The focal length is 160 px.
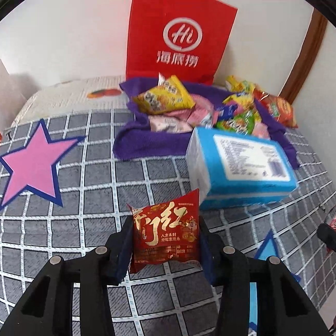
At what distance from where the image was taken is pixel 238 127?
270 mm

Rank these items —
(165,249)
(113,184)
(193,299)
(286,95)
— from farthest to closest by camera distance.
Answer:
(286,95) → (113,184) → (193,299) → (165,249)

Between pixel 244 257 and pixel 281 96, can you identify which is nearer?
pixel 244 257

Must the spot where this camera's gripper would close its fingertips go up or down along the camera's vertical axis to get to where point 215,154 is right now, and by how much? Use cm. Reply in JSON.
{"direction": "up", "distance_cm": 5.9}

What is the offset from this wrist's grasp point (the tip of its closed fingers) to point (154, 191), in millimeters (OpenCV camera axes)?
(-13, -16, 67)

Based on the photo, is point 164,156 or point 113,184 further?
point 164,156

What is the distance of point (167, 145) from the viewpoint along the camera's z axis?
0.217 metres

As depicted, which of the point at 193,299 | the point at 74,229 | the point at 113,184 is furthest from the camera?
the point at 113,184

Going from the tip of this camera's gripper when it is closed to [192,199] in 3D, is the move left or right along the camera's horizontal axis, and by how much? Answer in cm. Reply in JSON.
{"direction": "right", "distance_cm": 1.9}

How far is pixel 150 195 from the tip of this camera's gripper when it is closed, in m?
0.066

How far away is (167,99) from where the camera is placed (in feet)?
0.737

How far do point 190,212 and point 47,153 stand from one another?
23.2 centimetres

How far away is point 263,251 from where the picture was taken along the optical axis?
0.543 ft

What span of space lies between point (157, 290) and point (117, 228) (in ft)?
0.257

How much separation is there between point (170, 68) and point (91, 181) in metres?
0.303

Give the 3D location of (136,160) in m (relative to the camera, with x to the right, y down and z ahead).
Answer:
(-0.045, -0.011, 0.219)

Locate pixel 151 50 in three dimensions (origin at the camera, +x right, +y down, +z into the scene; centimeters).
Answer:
(-3.5, -25.8, 27.6)

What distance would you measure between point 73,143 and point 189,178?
0.185 metres

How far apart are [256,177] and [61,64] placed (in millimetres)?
532

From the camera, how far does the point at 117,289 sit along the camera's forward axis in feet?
0.380

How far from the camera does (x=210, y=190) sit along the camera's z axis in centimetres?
15.2

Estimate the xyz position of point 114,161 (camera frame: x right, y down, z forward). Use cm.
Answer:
(-7.4, -1.0, 20.9)

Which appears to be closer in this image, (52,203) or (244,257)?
(244,257)

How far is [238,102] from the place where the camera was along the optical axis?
302 mm

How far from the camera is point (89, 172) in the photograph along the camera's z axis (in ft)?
0.630

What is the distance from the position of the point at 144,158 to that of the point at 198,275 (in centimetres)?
16.6

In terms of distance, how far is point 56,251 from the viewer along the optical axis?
123 mm
